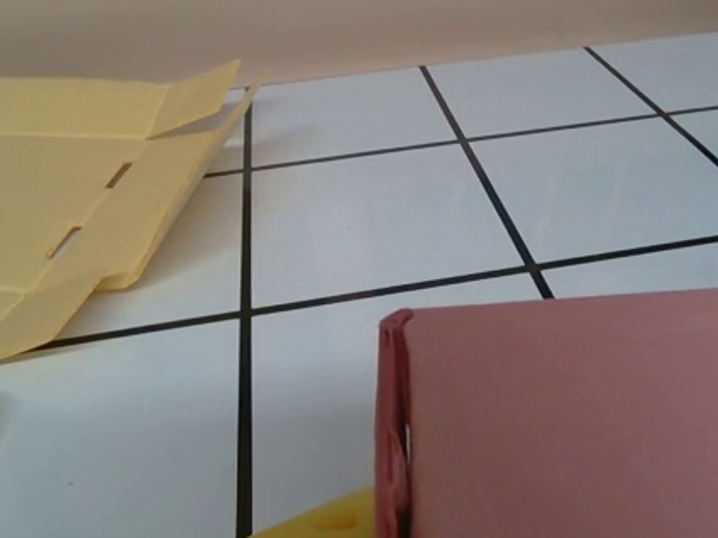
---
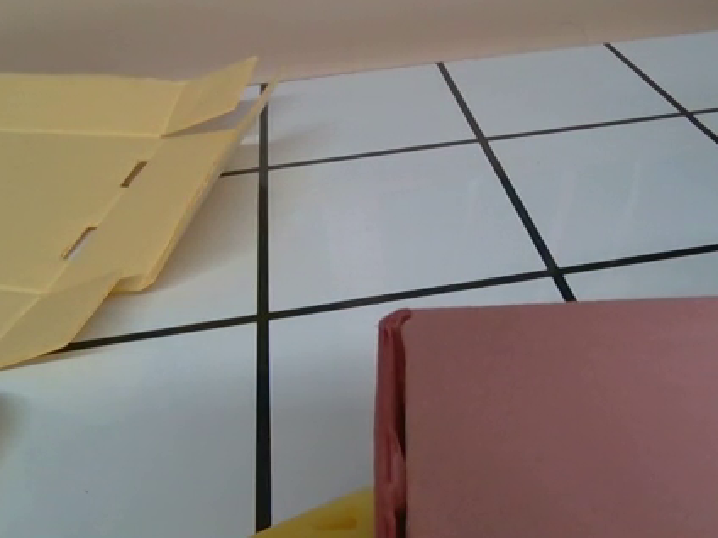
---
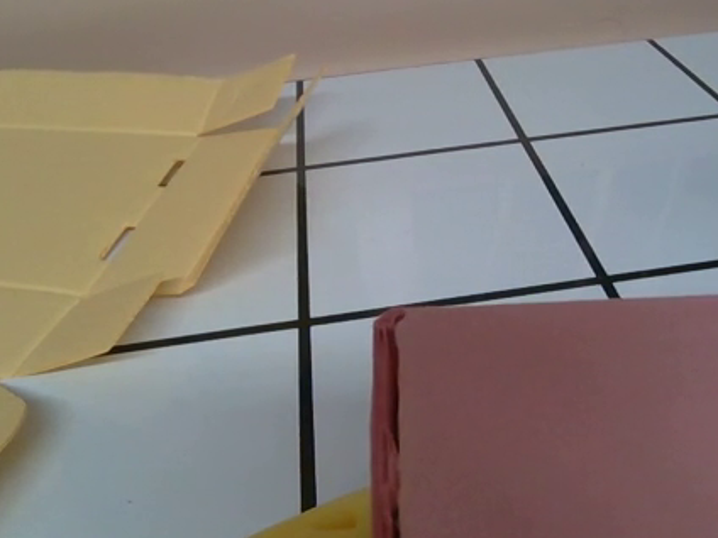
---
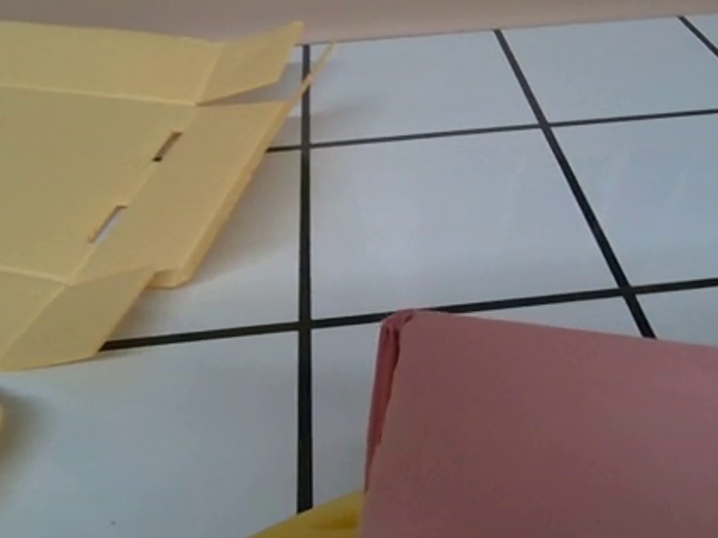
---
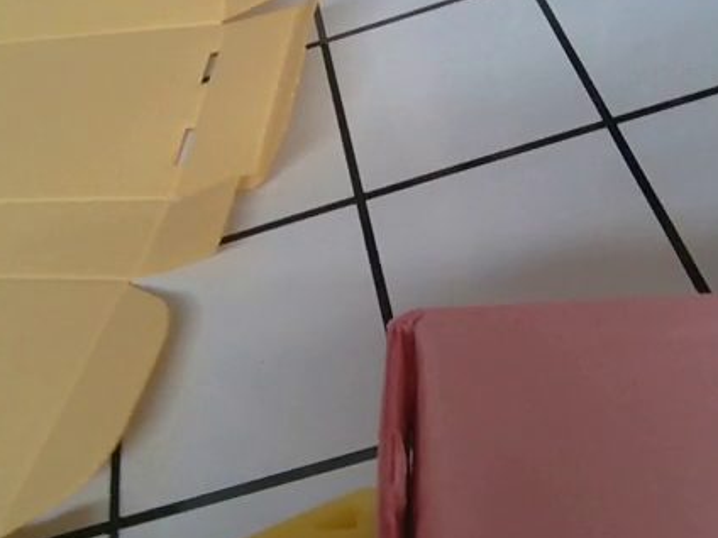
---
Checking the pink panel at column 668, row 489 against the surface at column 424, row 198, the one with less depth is the pink panel at column 668, row 489.
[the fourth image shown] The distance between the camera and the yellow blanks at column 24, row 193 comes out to 26 centimetres.
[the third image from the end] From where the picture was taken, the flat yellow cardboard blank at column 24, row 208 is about 29 centimetres away.
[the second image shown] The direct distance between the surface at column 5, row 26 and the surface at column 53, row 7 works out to 3 centimetres.
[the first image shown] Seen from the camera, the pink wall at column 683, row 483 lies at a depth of 6 centimetres.
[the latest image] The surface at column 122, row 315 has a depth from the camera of 25 centimetres.
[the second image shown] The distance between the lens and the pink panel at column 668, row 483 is 6 centimetres.
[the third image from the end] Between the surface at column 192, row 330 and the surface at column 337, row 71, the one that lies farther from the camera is the surface at column 337, row 71.
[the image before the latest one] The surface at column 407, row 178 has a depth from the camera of 26 centimetres.
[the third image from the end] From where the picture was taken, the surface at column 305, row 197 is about 28 centimetres away.
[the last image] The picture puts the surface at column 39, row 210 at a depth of 30 centimetres.
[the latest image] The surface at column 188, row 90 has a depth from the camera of 32 centimetres.
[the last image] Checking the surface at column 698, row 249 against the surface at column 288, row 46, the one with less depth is the surface at column 698, row 249.
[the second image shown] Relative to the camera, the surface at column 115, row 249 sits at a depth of 25 centimetres.
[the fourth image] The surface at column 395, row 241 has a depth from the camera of 23 centimetres.
